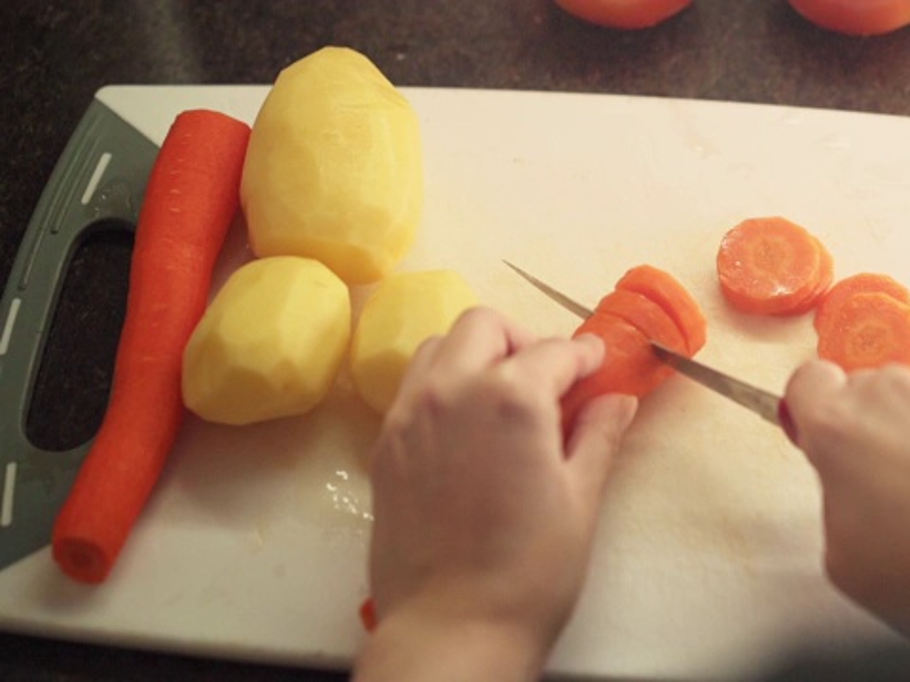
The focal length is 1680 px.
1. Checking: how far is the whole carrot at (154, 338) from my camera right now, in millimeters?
That's 657 mm.
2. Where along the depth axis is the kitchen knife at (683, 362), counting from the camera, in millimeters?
The depth is 640 mm.
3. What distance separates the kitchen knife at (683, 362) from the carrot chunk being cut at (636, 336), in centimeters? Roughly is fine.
Close to 2 cm.
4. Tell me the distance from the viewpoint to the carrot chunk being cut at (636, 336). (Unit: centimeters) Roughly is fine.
Looks like 64 cm.
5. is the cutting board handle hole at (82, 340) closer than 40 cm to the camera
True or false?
False
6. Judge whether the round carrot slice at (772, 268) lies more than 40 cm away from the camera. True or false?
True
